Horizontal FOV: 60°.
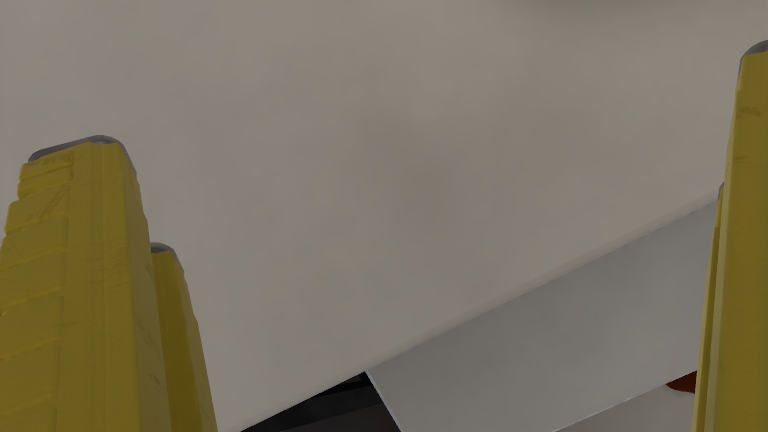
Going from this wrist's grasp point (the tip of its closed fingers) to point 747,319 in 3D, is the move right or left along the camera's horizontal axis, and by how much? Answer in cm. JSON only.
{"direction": "right", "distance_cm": 3.2}

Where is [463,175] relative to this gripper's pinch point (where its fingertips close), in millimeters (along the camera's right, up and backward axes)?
(24, 8, -127)

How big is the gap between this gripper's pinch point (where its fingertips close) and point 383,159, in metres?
0.131

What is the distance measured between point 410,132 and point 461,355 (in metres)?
0.174

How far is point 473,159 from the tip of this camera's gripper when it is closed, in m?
0.129

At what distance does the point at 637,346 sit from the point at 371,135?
0.216m

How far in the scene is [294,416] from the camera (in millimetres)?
952

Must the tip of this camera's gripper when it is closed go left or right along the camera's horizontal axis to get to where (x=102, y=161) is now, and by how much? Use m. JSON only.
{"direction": "left", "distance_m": 0.065}

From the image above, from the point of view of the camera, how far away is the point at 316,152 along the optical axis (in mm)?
279

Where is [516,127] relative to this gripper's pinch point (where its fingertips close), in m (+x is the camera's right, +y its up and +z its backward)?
(0.044, 0.027, -0.121)

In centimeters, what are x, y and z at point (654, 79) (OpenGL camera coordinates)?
(10.5, 5.3, -25.8)

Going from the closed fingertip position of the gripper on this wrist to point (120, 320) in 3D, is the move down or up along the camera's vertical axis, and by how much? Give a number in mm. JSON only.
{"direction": "down", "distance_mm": 23}

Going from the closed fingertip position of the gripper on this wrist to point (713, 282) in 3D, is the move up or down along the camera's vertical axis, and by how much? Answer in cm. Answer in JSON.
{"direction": "down", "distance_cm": 2.1}

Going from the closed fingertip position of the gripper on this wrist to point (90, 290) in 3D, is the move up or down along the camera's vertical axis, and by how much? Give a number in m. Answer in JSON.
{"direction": "down", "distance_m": 0.020}

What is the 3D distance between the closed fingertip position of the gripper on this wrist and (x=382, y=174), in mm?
132

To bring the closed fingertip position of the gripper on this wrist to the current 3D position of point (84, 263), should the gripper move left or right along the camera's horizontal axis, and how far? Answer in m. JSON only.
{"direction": "left", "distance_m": 0.056}

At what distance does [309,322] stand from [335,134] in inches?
3.32

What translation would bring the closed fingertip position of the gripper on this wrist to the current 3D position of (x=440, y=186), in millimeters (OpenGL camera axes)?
(14, 3, -129)

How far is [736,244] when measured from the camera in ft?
0.276

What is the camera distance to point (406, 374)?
1.322 ft
